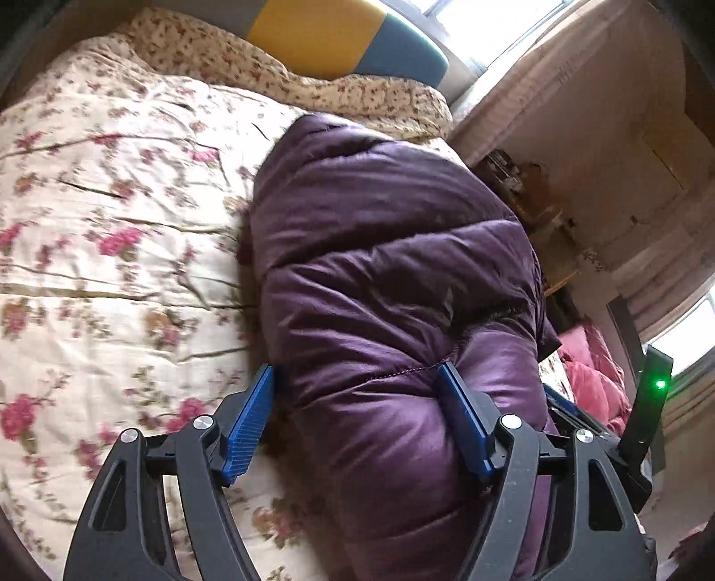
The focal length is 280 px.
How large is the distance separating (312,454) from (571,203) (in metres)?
2.942

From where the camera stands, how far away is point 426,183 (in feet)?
0.443

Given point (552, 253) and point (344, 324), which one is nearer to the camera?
point (344, 324)

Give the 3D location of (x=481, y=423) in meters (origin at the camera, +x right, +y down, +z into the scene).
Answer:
(0.039, 0.038, 0.073)

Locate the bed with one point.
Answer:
(111, 233)

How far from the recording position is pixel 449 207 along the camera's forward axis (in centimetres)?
13.4

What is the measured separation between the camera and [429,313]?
0.396 ft

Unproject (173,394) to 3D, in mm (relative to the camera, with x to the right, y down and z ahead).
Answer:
(-85, 44, 102)

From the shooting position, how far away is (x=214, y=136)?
0.204m

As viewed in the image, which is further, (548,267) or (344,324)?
(548,267)

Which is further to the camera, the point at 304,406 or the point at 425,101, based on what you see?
the point at 425,101

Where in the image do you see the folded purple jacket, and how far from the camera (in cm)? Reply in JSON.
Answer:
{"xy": [393, 277], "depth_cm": 12.0}

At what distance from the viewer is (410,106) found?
828 millimetres

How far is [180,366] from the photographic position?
111 millimetres

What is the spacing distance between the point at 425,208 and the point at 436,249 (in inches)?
0.92

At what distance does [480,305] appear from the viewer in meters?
0.130

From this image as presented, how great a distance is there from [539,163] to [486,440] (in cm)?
236.4

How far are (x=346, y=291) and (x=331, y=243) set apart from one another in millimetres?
24

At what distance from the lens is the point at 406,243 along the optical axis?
4.93 inches
